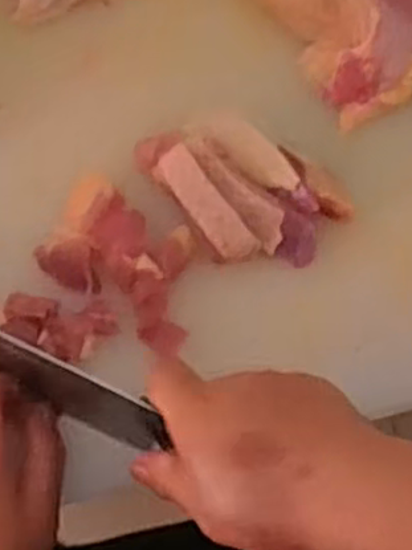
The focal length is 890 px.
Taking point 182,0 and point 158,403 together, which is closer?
point 158,403

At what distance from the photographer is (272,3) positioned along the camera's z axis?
555 mm

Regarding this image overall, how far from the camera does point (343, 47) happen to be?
0.54 meters

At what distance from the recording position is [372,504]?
0.37 meters

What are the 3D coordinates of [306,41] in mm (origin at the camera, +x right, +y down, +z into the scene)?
(63, -145, 553)

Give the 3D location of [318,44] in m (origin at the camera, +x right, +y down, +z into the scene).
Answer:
(0.069, -0.142, 0.549)

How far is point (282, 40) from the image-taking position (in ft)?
1.83

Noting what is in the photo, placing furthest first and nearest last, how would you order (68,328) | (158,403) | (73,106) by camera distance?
(73,106) > (68,328) > (158,403)

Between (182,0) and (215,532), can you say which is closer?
(215,532)

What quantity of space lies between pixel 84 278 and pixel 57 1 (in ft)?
0.60

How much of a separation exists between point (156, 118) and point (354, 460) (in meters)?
0.27

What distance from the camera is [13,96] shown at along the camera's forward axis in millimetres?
556

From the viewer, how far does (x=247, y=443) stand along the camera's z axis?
1.294 feet

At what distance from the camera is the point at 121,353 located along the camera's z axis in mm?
509

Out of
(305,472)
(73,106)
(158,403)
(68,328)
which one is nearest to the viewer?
(305,472)

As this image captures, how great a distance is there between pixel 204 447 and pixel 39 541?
115 mm

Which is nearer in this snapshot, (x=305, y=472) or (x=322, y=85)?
(x=305, y=472)

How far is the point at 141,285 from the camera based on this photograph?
50.9 centimetres

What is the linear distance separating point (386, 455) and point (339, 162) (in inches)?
9.12

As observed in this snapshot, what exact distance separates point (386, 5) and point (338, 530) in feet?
1.01

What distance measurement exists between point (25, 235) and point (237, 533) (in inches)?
9.01

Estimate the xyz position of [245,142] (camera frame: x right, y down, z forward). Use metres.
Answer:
(0.024, -0.079, 0.534)

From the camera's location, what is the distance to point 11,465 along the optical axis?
46.4 centimetres
